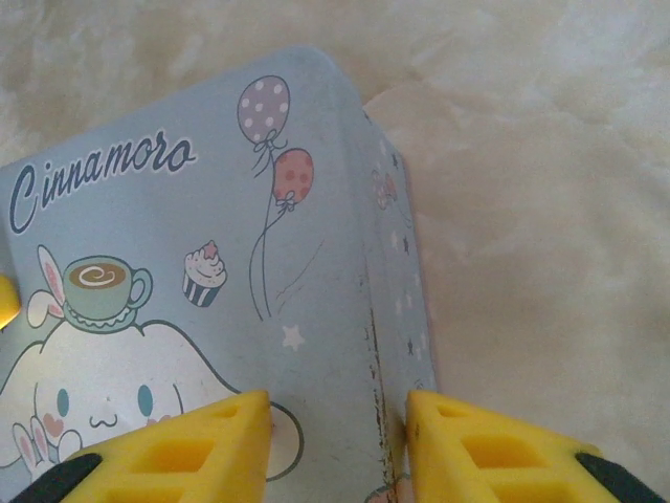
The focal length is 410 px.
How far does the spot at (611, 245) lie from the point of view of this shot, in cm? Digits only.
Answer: 13.3
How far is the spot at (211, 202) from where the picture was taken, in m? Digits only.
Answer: 0.105
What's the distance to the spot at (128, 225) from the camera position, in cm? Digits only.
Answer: 11.7
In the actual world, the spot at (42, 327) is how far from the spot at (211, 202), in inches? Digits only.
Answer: 2.9
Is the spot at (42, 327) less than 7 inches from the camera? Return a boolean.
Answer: true
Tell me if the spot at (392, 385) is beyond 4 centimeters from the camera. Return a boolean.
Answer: true
